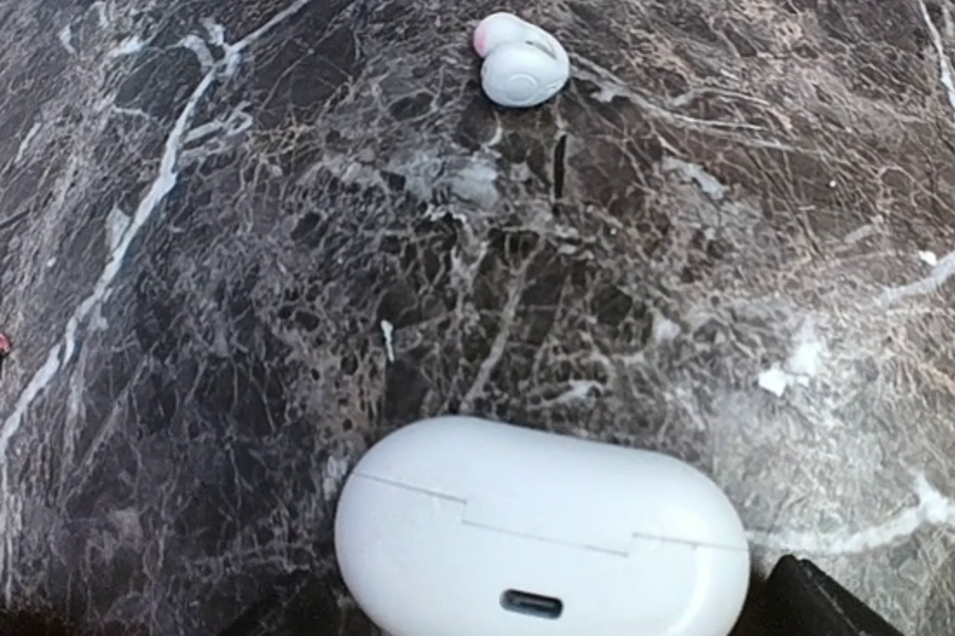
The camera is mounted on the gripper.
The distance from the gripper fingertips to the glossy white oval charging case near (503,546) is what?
0.023 m
